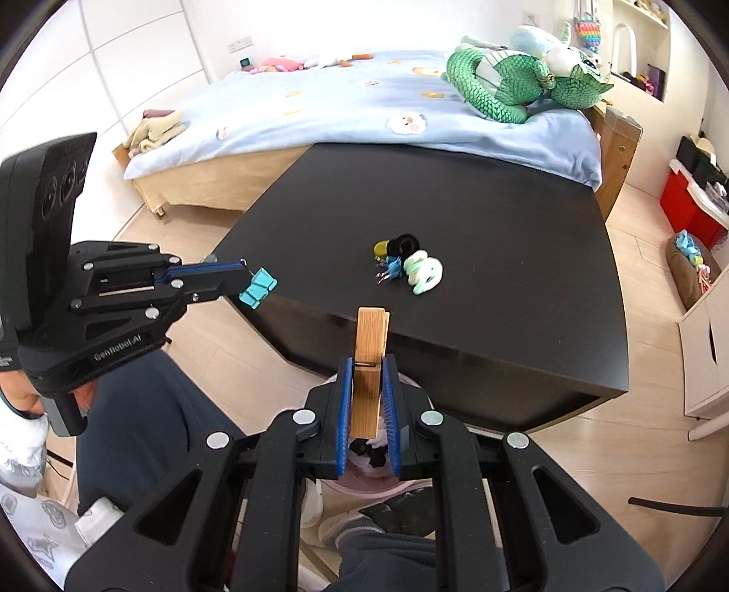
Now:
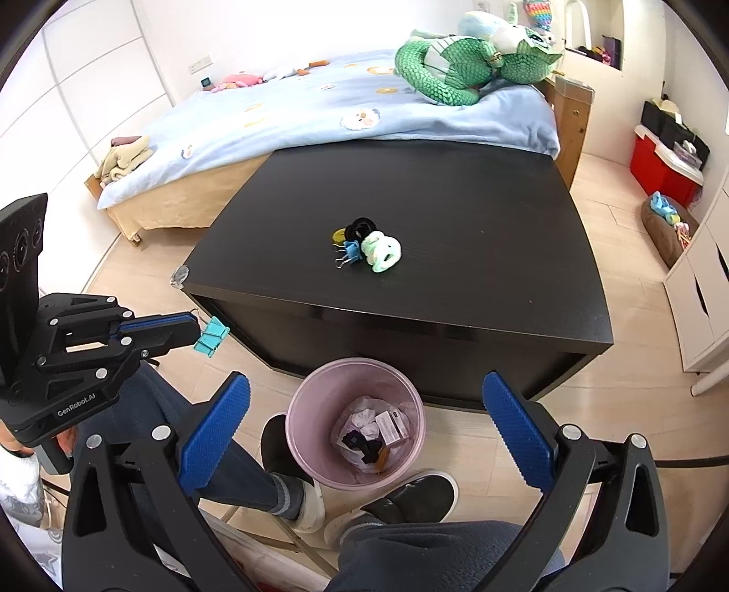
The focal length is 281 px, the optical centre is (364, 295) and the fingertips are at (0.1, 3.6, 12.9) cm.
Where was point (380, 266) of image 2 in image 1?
[421, 288]
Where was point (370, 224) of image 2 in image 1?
[414, 241]
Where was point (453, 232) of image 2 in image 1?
[492, 257]
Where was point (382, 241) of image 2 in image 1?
[426, 262]
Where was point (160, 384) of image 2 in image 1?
[169, 365]
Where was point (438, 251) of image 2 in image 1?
[476, 276]
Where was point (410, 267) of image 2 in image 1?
[447, 290]
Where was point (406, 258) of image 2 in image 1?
[445, 280]
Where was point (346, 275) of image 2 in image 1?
[383, 290]
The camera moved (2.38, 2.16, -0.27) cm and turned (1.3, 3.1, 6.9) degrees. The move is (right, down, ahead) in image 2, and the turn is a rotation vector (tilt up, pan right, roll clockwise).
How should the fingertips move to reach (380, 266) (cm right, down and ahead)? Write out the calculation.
Same point in image 1: (421, 288)
Lens distortion: small
Without the rotation = (421, 288) rotated by (-1.3, -3.1, -6.9) degrees = (404, 289)
Disparity in x = 404 − 380 = 24 px
Pixels from centre = 404 − 364 = 40 px
Depth = (focal length × move right − pixels from centre × move ahead) / disparity = (281 × 2.38 − 40 × (-0.27)) / 24 = (668.78 − (-10.8)) / 24 = 679.58 / 24 = 28.3 cm
Right of the camera = (x − centre x) × depth / focal length = (380 − 364) × 28.3 / 281 = 1.6 cm
Down from the camera = (y − centre y) × depth / focal length = (266 − 295) × 28.3 / 281 = -2.9 cm
From the fingertips = (right, down, depth) − fingertips = (1.6, -2.9, 28.3) − (0.1, 3.6, 12.9) = (1.5, -6.5, 15.4) cm
Is that point where the fingertips would close? no
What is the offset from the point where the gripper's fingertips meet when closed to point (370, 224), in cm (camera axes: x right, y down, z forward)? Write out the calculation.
Same point in image 1: (414, 241)
Lens distortion: small
Without the rotation = (414, 241) rotated by (-1.3, -3.1, -6.9) degrees = (392, 243)
Disparity in x = 392 − 370 = 22 px
Pixels from centre = 392 − 364 = 28 px
Depth = (focal length × move right − pixels from centre × move ahead) / disparity = (281 × 2.38 − 28 × (-0.27)) / 22 = (668.78 − (-7.56)) / 22 = 676.34 / 22 = 30.7 cm
Right of the camera = (x − centre x) × depth / focal length = (370 − 364) × 30.7 / 281 = 0.7 cm
Down from the camera = (y − centre y) × depth / focal length = (224 − 295) × 30.7 / 281 = -7.8 cm
From the fingertips = (right, down, depth) − fingertips = (0.7, -7.8, 30.7) − (0.1, 3.6, 12.9) = (0.6, -11.4, 17.8) cm
Is that point where the fingertips would close? no
